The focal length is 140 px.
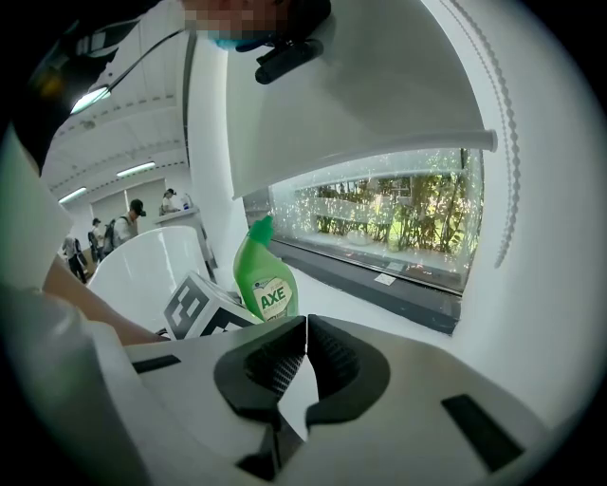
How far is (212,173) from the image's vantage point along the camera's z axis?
578 millimetres

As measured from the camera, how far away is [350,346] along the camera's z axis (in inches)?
2.38

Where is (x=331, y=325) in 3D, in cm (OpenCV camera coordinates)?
(1.7, 5.2, 8.5)

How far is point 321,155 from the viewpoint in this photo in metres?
0.185

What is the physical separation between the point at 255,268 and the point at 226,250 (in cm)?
62.4

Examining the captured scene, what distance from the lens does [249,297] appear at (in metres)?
0.167

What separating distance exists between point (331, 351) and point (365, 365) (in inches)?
1.20

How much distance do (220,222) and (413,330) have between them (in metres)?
0.810

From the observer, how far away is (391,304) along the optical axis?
0.275 m

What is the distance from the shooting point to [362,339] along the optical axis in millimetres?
65

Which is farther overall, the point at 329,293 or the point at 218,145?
the point at 218,145

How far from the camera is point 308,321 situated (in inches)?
3.80

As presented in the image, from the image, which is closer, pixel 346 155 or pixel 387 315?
pixel 346 155

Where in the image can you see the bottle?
(265, 283)

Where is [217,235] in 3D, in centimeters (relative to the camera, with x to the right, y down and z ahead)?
(-43.2, -4.3, 65.0)

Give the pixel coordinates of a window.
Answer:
[389, 218]

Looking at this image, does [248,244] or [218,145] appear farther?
[218,145]

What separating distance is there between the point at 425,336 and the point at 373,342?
266 millimetres

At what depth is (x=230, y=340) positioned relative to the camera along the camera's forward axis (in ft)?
0.205
